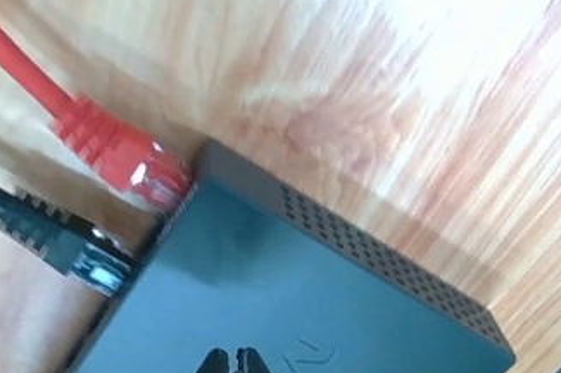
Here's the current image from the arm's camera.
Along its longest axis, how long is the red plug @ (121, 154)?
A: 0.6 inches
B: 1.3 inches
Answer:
B
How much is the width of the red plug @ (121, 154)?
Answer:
0.6 inches
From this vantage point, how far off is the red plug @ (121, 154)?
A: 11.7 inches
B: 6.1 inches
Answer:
B
